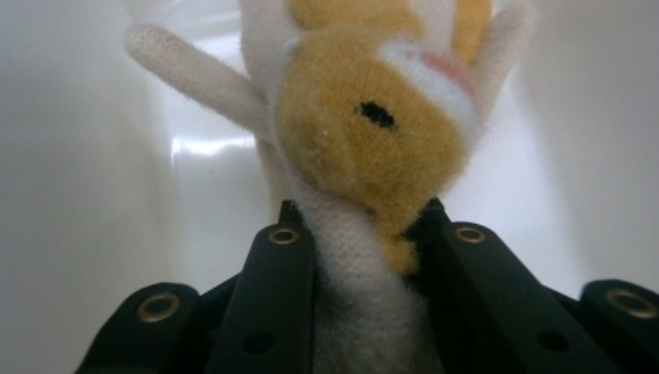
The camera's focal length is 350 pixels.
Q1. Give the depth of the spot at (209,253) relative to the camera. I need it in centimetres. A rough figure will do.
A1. 15 centimetres

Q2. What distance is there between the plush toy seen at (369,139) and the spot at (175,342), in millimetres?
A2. 51 millimetres

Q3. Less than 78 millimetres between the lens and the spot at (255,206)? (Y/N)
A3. N

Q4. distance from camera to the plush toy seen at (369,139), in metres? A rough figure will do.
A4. 0.07 metres

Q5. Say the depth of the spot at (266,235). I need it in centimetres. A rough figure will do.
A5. 8 centimetres

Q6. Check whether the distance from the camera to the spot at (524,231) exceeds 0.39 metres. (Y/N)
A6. N

